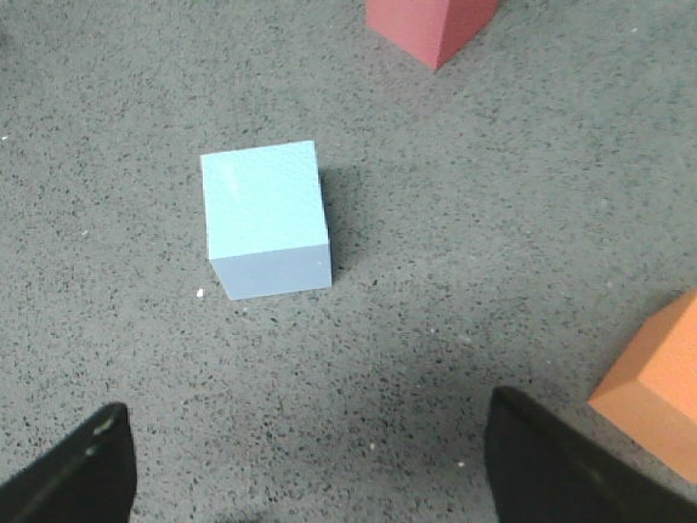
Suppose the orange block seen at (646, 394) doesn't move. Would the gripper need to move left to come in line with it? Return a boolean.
False
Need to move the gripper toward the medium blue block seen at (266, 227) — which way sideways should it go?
left
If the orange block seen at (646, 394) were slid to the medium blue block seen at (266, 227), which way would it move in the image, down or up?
up
